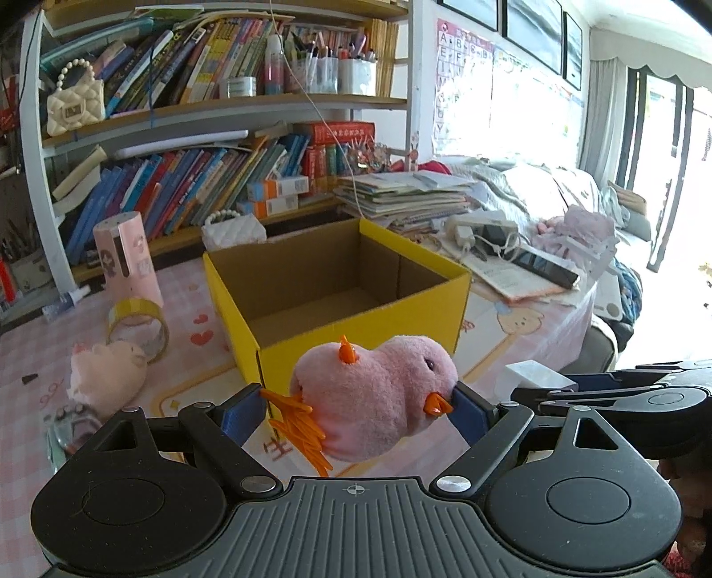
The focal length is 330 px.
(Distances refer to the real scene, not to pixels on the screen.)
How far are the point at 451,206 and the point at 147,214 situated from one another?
708 mm

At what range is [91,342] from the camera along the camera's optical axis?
398 mm

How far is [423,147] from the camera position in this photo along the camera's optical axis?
1.32 meters

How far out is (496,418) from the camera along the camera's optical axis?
10.1 centimetres

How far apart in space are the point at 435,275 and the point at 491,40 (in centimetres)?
173.7

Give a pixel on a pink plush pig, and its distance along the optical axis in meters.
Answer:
[109,371], 0.277 meters

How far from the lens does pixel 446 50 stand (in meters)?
1.12

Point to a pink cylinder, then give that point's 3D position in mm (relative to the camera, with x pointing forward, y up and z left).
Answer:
[127, 258], at (390, 69, 330)

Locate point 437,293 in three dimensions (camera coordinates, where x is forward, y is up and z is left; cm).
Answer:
(32.0, 1.3, -7.8)

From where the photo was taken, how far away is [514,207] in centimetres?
141.6

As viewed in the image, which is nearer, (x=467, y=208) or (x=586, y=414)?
(x=586, y=414)

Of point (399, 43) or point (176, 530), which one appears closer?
point (176, 530)

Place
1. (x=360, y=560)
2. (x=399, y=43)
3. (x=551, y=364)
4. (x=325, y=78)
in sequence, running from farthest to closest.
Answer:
(x=399, y=43)
(x=325, y=78)
(x=551, y=364)
(x=360, y=560)

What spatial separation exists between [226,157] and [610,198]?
341.9cm

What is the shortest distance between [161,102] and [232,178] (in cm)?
26.2

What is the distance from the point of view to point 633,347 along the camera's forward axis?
1.23 meters

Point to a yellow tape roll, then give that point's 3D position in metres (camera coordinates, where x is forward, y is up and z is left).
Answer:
(138, 329), at (0.433, -0.036, 0.339)

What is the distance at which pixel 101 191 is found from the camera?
0.52 m

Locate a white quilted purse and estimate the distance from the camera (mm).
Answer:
(234,231), 635 mm

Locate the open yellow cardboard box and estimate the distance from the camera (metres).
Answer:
[356, 331], 0.285 metres

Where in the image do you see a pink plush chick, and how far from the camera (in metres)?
[374, 396], 0.117 metres

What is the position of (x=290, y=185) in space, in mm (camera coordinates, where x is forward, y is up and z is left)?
(760, 295, 164)

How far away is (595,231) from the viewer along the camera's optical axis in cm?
106.9
